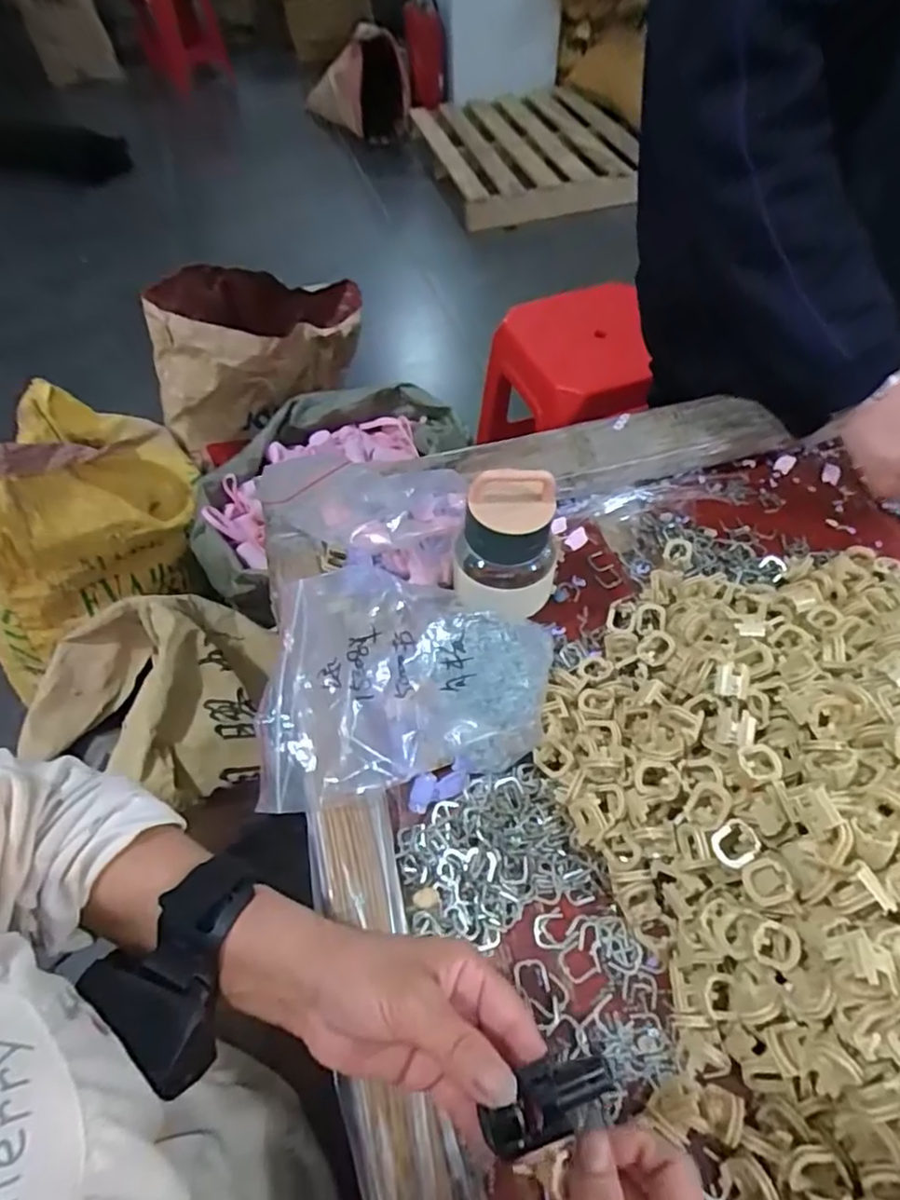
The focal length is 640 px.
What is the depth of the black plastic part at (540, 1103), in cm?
25.1
